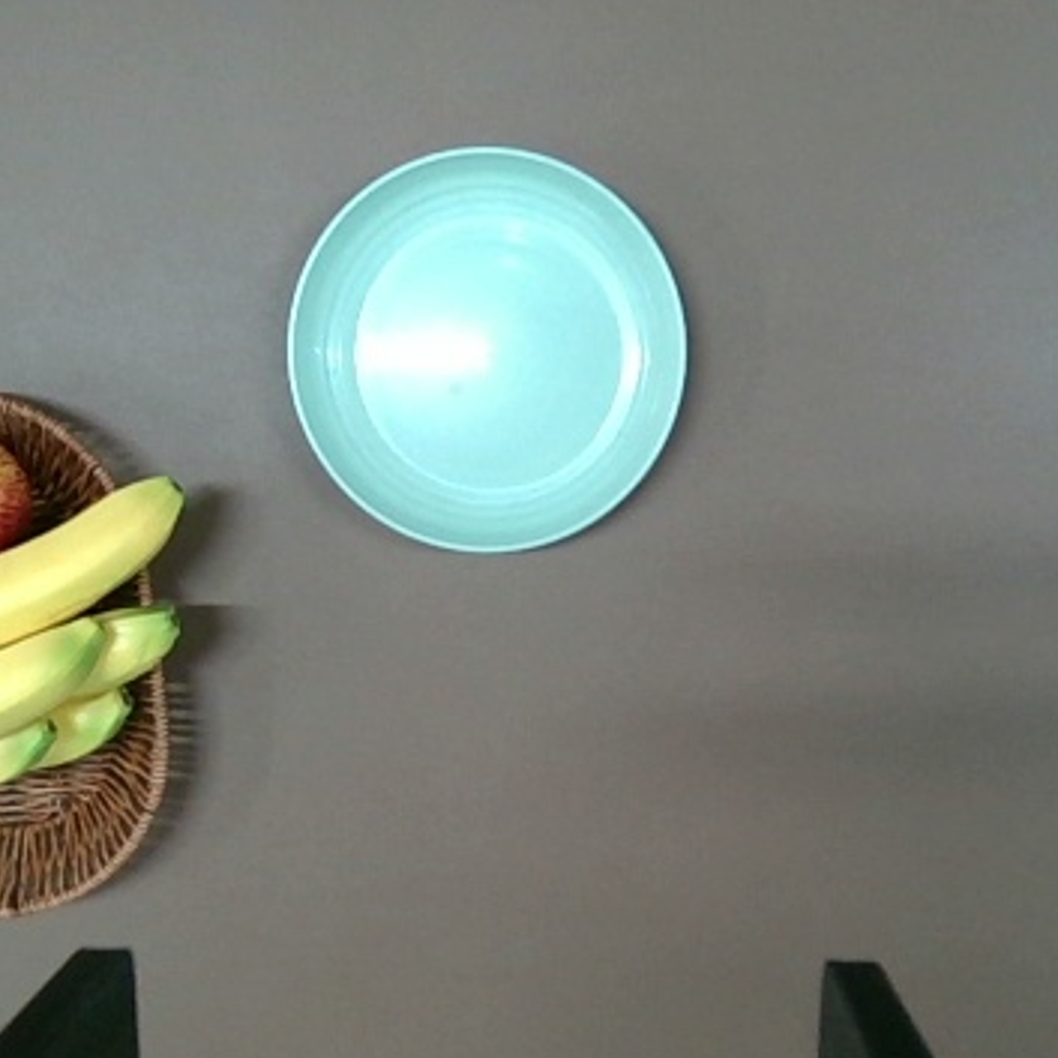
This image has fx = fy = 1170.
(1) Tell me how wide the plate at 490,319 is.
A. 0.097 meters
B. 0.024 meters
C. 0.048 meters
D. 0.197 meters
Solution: D
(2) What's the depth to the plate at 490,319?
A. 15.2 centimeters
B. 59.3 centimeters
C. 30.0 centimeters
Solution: B
